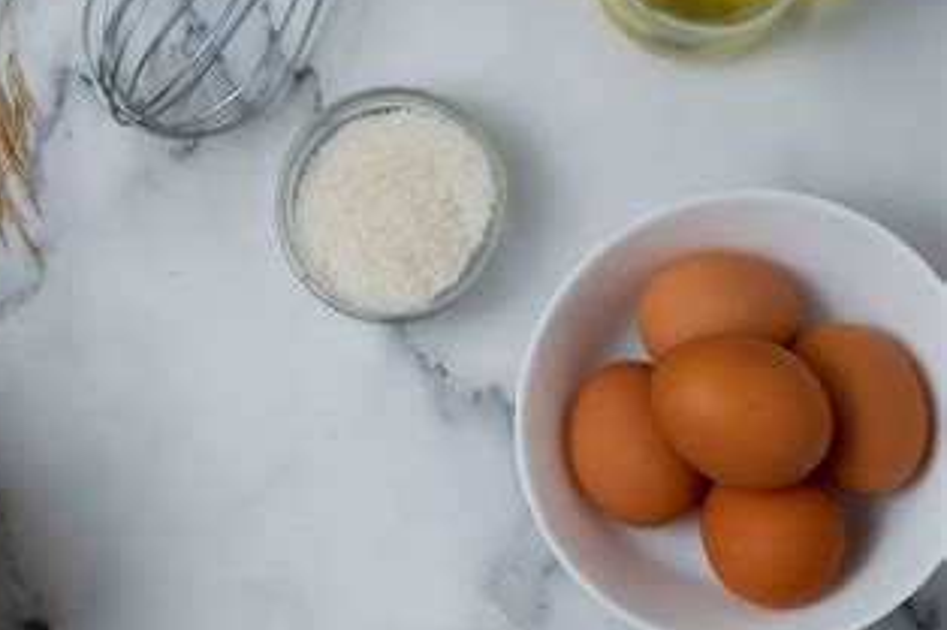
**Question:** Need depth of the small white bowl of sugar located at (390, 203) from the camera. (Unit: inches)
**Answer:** Estimated at 41 inches.

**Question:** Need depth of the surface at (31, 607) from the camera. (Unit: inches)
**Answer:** Estimated at 42 inches.

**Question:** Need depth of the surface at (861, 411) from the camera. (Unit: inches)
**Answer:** Estimated at 38 inches.

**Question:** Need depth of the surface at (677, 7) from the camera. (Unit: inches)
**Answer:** Estimated at 40 inches.

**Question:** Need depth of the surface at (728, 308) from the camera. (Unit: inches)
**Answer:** Estimated at 38 inches.

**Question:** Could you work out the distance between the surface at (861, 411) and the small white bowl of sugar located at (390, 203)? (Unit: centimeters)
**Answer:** Around 18 centimeters, point to point.

